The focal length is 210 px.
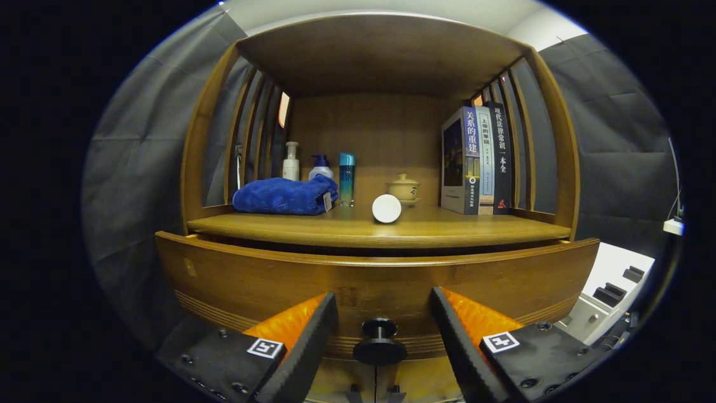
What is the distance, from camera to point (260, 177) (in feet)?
1.376

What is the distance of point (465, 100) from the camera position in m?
0.464

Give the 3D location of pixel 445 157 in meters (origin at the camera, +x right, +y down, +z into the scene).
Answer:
(0.201, -0.119, 0.444)

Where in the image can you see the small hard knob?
(379, 343)

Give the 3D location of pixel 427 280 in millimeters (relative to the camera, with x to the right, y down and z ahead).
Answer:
(52, 68, 141)

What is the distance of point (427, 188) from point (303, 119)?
1.330 feet

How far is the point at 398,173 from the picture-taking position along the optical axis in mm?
518

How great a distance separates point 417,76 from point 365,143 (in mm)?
238

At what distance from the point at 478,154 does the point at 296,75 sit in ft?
1.431

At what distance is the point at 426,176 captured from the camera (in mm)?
512

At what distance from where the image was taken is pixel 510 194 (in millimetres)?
313

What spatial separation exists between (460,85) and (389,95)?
197mm

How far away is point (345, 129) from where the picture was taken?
525mm

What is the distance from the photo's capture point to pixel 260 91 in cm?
35.3

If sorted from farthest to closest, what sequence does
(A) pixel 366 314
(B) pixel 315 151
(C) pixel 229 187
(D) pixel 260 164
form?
(B) pixel 315 151, (D) pixel 260 164, (C) pixel 229 187, (A) pixel 366 314

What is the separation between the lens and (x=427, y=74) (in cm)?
35.9

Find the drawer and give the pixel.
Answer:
(376, 286)

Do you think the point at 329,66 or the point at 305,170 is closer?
the point at 329,66

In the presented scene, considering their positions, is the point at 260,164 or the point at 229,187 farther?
the point at 260,164
